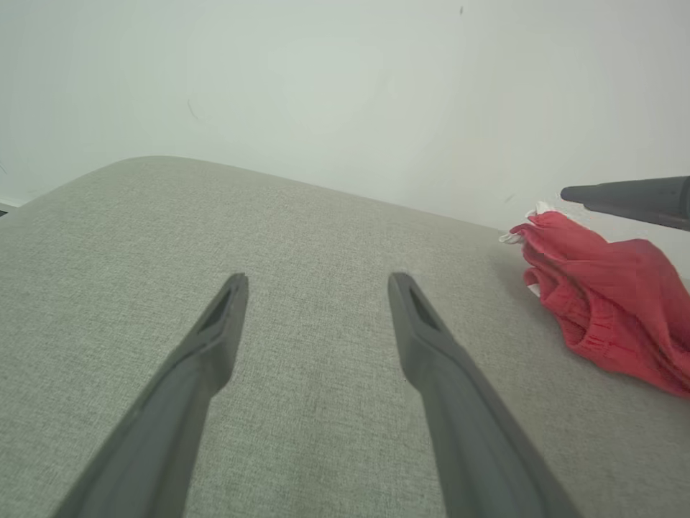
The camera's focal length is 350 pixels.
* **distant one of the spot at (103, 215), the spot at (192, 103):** the spot at (192, 103)
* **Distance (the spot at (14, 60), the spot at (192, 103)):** 35.5 cm
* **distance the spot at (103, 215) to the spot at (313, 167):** 38.9 cm
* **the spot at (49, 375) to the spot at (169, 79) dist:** 56.5 cm
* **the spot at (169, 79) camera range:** 57.7 cm
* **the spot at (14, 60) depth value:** 57.4 cm
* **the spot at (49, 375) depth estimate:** 17.5 cm
